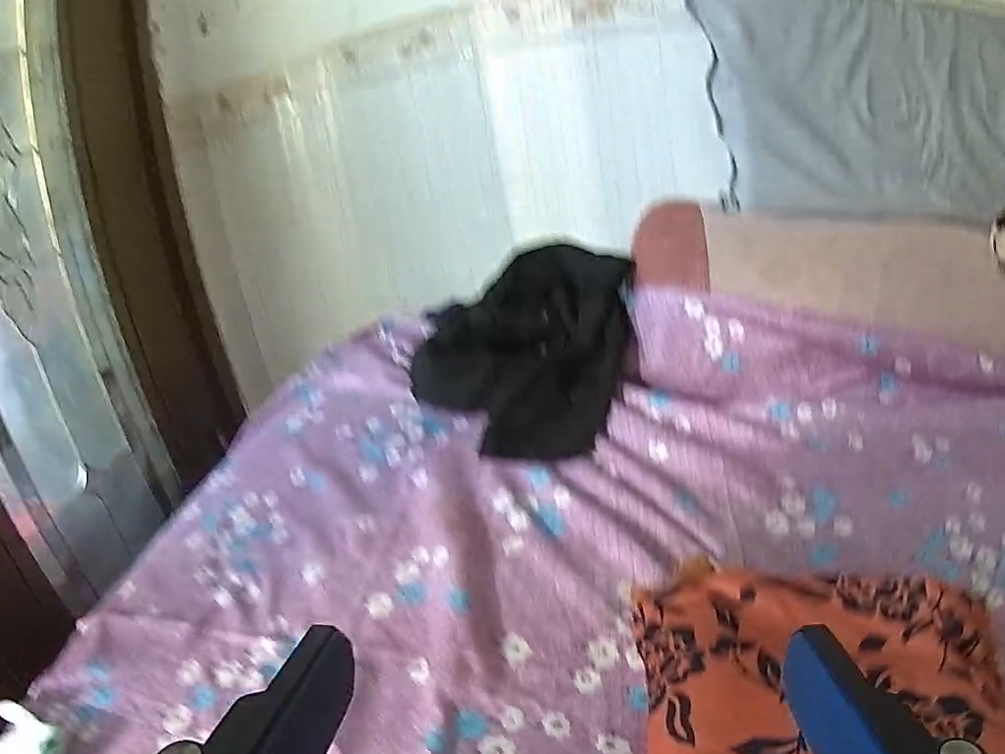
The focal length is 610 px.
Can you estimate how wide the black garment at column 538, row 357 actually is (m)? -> I'd put it at 0.266 metres.
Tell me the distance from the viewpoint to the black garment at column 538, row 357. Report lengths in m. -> It's roughly 0.674 metres from the lens.
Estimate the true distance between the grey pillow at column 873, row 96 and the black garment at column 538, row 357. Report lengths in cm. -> Somewhere around 61.1 centimetres.
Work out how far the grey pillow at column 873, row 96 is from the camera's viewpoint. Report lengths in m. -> I'd estimate 0.652 metres.
